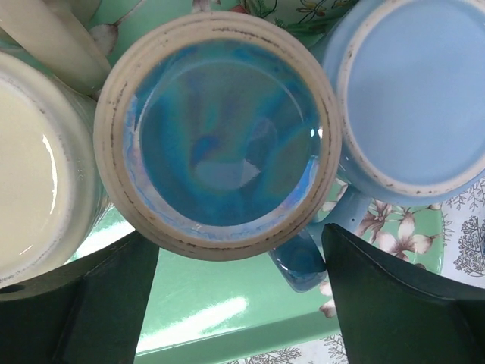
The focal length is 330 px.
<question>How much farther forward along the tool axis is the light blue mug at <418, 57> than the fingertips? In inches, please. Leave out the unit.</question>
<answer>2.0</answer>
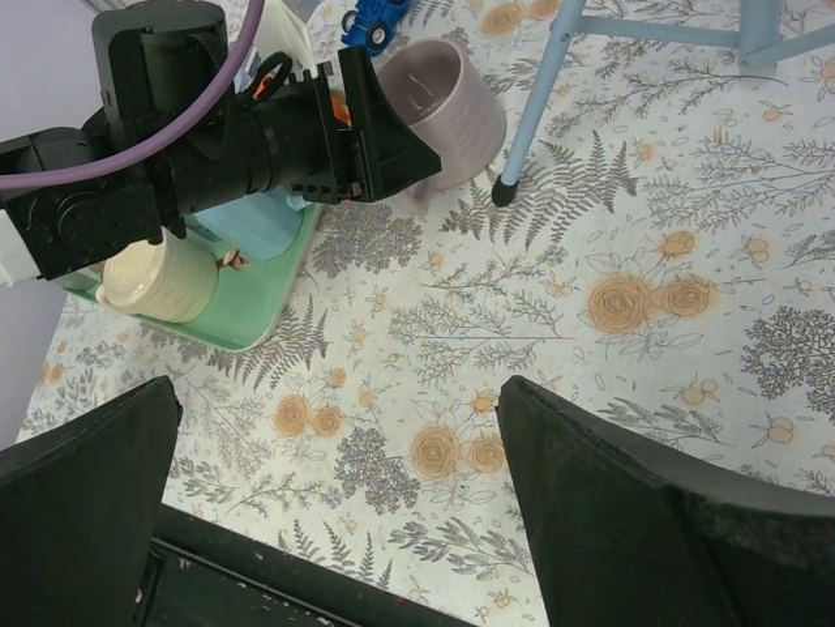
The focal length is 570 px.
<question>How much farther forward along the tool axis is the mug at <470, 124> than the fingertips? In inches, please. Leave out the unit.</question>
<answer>13.0</answer>
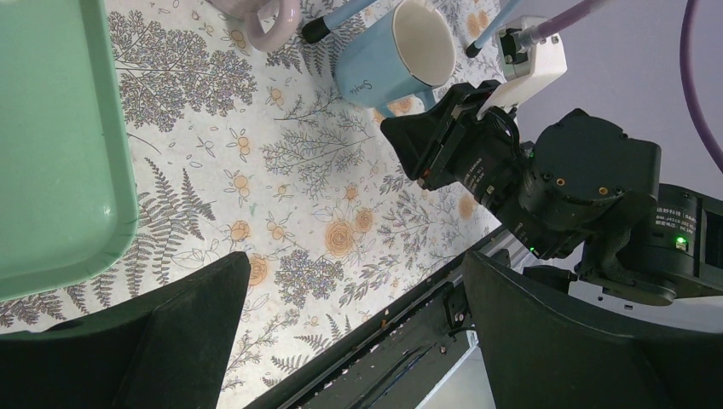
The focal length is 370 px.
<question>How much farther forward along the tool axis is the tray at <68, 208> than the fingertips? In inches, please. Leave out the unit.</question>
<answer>3.0</answer>
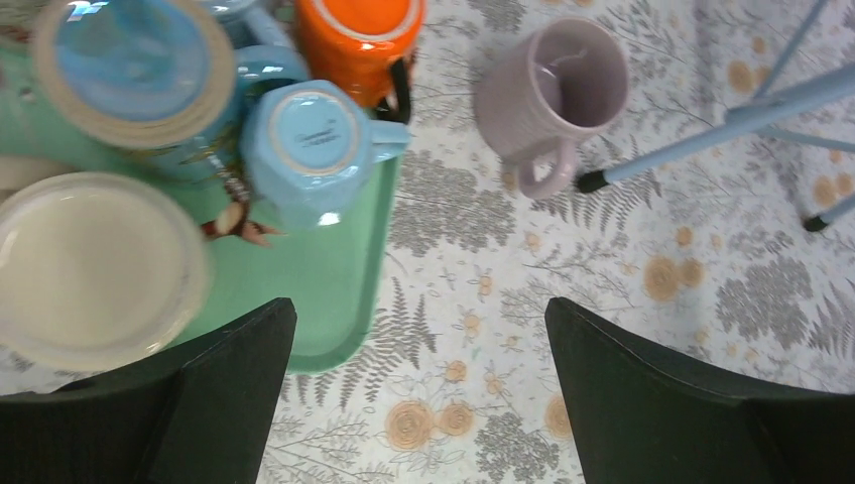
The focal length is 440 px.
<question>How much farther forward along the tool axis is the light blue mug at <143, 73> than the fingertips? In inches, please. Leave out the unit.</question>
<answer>4.4</answer>
